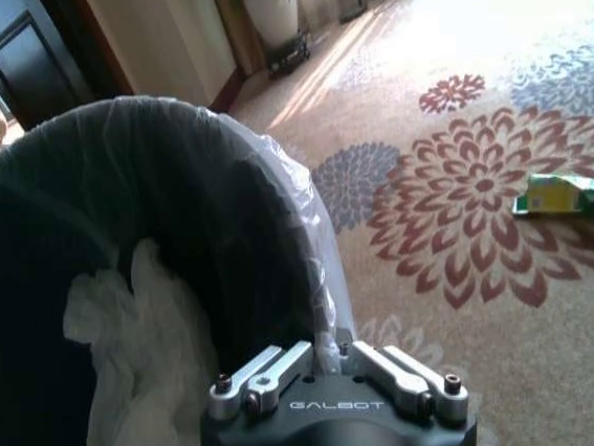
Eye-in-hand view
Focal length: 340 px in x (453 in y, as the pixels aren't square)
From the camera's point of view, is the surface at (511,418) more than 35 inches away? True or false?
False.

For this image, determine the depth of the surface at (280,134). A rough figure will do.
63 inches.

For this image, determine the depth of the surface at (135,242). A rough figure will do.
9 inches.

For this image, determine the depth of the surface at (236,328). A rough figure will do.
8 inches.

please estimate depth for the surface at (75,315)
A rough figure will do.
8 inches.

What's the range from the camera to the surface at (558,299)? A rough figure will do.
22 inches.

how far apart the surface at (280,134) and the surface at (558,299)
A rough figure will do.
49 inches.

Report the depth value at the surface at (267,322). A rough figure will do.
8 inches.

